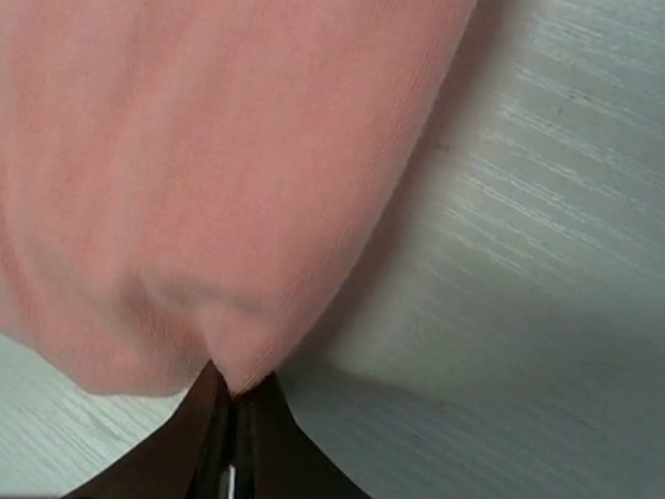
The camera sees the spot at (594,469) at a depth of 116 millimetres.
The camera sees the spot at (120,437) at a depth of 180 millimetres.
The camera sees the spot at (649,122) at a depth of 99 millimetres.
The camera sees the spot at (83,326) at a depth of 144 millimetres.
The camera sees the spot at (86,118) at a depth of 135 millimetres.
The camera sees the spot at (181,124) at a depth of 123 millimetres.
